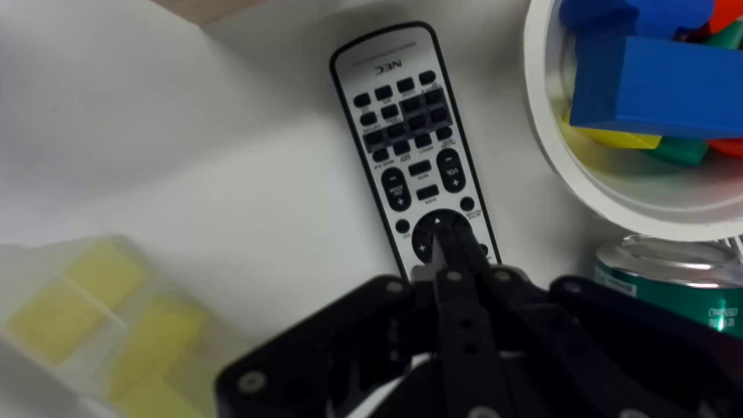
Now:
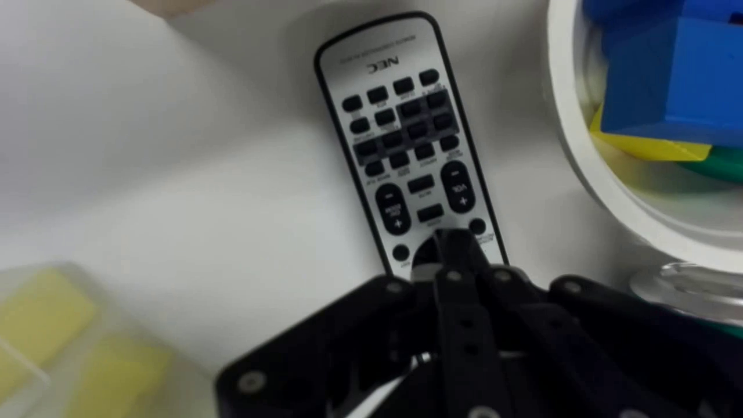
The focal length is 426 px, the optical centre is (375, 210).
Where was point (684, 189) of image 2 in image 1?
[643, 172]
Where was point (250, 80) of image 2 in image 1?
[273, 79]
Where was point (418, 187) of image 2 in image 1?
[417, 171]
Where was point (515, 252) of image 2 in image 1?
[499, 227]
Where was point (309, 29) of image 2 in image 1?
[324, 35]
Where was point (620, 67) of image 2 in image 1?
[586, 71]
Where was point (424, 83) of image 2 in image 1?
[422, 83]
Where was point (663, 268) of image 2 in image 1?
[624, 239]
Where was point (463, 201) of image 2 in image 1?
[455, 182]
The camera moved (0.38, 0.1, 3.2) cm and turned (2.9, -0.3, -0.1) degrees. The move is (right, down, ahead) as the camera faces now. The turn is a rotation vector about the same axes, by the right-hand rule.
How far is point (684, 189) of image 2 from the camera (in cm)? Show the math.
Match in image 1: (643, 172)
Lens distortion: small
With the camera's turn undone = (643, 172) rotated by (-2.9, 0.3, 0.1) degrees = (645, 194)
Disparity in x = 645 - 684 = -39 px
Pixels from centre = 645 - 375 = 270 px
Depth = (focal length · move right - pixels from centre · move ahead) / disparity = (426 · 0.38 - 270 · 3.2) / (-39) = (161.88 - 864) / (-39) = -702.12 / (-39) = 18.0 cm
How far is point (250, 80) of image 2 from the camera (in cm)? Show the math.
Match in image 1: (273, 79)
Lens distortion: small
With the camera's turn undone = (273, 79) rotated by (-2.9, 0.3, 0.1) degrees = (277, 102)
Disparity in x = 277 - 250 = 27 px
Pixels from centre = 277 - 375 = -98 px
Depth = (focal length · move right - pixels from centre · move ahead) / disparity = (426 · 0.38 - (-98) · 3.2) / 27 = (161.88 - (-313.6)) / 27 = 475.48 / 27 = 17.6 cm
